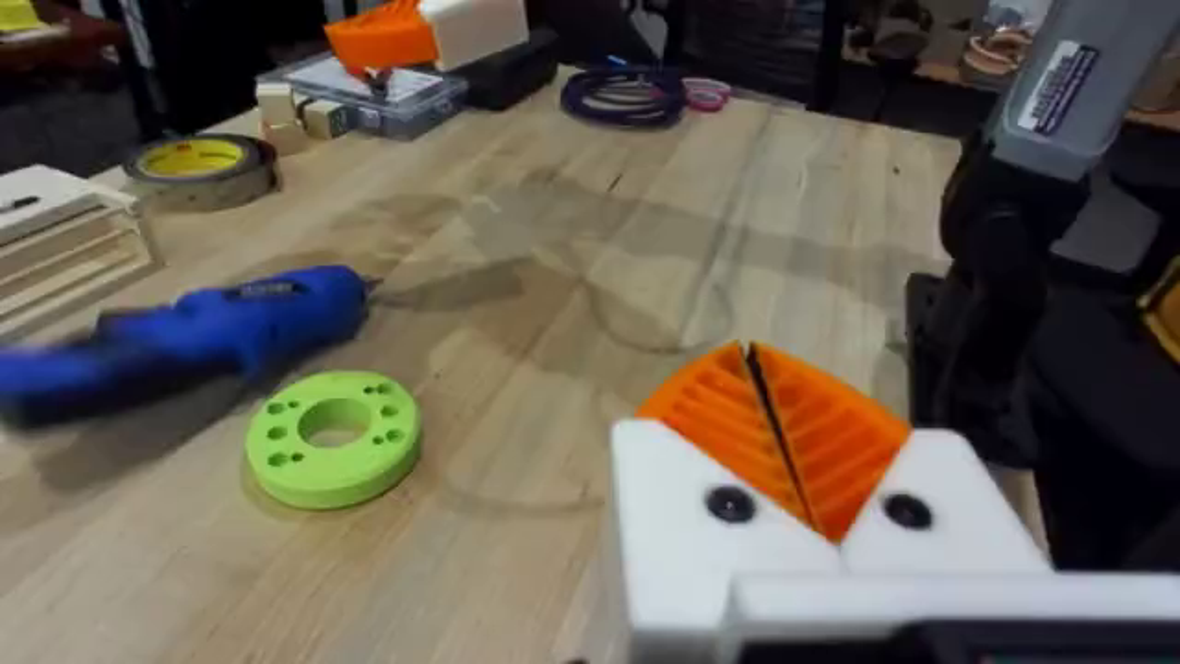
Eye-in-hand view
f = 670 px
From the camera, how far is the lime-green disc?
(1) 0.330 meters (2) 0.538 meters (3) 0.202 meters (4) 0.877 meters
1
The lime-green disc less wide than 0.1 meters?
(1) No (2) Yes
2
